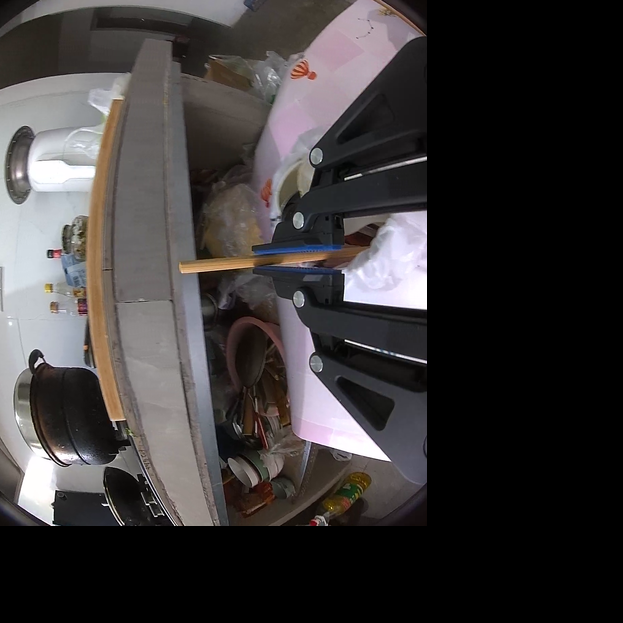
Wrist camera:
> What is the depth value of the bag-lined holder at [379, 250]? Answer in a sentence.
In camera coordinates, the bag-lined holder at [379, 250] has a depth of 9.0 centimetres.
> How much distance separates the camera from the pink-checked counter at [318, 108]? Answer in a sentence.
From the look of it, the pink-checked counter at [318, 108] is 25.2 centimetres from the camera.
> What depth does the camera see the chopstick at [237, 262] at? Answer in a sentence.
The range from the camera to the chopstick at [237, 262] is 12.3 centimetres.
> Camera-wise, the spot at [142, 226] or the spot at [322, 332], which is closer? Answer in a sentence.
Looking at the spot at [142, 226] and the spot at [322, 332], the camera sits closer to the spot at [322, 332].
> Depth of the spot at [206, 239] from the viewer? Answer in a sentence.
The camera is separated from the spot at [206, 239] by 50.4 centimetres.
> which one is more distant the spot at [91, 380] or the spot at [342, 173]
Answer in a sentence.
Between the spot at [342, 173] and the spot at [91, 380], the one that lies farther from the camera is the spot at [91, 380].
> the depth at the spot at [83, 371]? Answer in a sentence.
From the lens, the spot at [83, 371] is about 37.5 centimetres away.
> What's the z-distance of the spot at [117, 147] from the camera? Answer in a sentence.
From where the picture was taken, the spot at [117, 147] is about 19.8 centimetres away.
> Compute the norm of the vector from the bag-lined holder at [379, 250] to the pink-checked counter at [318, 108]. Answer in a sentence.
distance from the bag-lined holder at [379, 250] to the pink-checked counter at [318, 108] is roughly 31.9 centimetres
